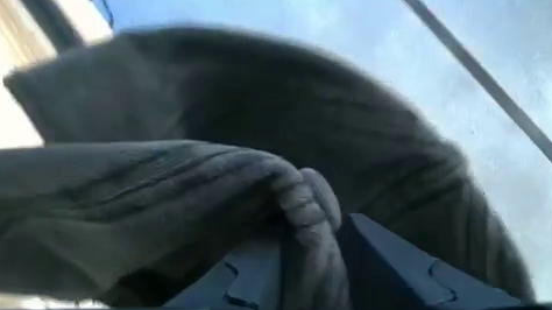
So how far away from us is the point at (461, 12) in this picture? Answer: 159.1 cm
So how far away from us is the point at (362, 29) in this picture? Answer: 146.2 cm
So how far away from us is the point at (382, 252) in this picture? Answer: 7.8 cm
